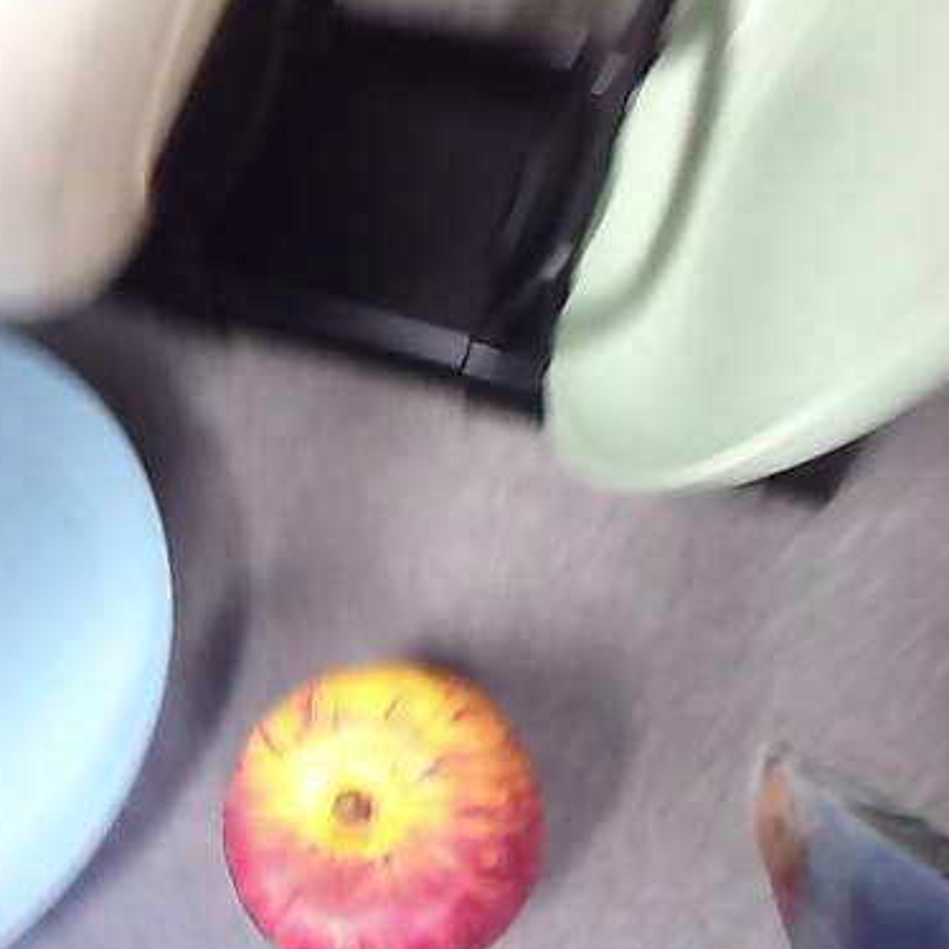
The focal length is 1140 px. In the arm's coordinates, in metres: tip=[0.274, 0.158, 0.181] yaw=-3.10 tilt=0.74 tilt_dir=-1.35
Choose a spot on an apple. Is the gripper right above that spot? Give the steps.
Apple: pixel (384, 831)
Spot straight below the gripper: (445, 860)
Gap right in the image ≈ -0.013 m
Gap up in the image ≈ 0.007 m
Image right, in the arm's axes = (cos(yaw), sin(yaw)) = (cos(-3.10), sin(-3.10)) = (-0.999, -0.042)
Image up, in the arm's axes = (-sin(yaw), cos(yaw)) = (0.042, -0.999)
Move = gap right * image right + gap up * image up = -0.013 * (-0.999, -0.042) + 0.007 * (0.042, -0.999) = (0.013, -0.006) m
Target = tip + move = (0.274, 0.158) + (0.013, -0.006) = (0.287, 0.152) m
Length of the move = sqrt(0.013^2 + (-0.006)^2) = 0.014 m
Lined up (within 0.02 m)? 0.014 < 0.02, so yes
